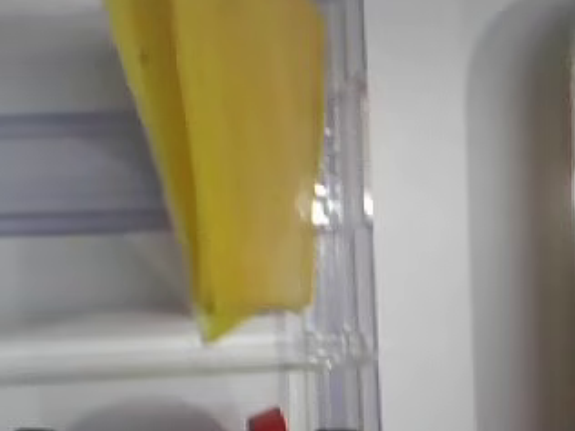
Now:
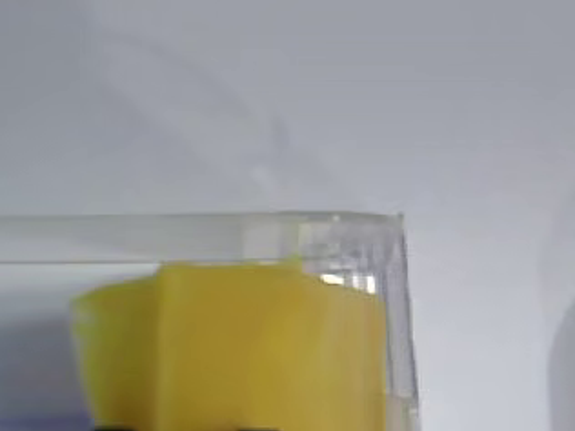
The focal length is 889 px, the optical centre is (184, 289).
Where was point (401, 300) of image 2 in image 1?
[354, 27]
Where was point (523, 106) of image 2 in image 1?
out of view
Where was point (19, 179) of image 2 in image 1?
out of view
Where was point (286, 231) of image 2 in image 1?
out of view
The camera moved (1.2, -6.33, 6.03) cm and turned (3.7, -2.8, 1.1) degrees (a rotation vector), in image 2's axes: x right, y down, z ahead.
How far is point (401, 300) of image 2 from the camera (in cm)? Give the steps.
In image 1: (354, 27)
Lens distortion: small
With the camera's turn undone = (354, 27) rotated by (-3.7, 2.8, -1.1) degrees = (392, 82)
Shift in y = 82 - 300 = -218 px
Pixels from centre = 82 - 289 = -207 px
Depth = (focal length * move down - pixels from centre * move ahead) / shift = (889 * (-6.33) - (-207) * 6.03) / (-218) = (-5627.37 - (-1248.21)) / (-218) = -4379.16 / (-218) = 20.1 cm
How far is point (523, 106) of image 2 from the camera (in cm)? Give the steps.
In image 1: out of view, so can't triangulate
Depth ≈ 20.1 cm
